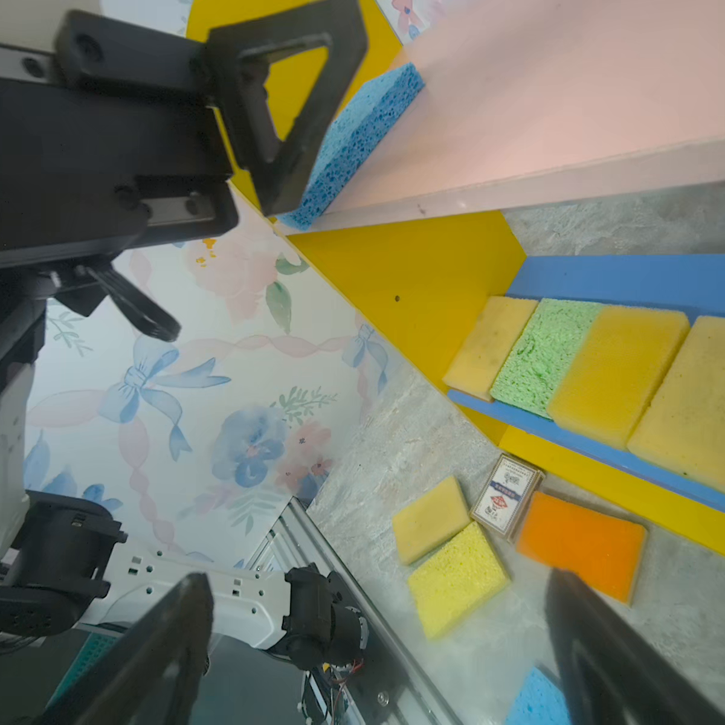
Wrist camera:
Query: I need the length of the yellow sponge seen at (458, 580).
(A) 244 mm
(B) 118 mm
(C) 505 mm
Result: B
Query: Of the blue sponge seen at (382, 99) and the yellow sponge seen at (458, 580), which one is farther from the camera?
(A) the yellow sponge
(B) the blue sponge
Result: A
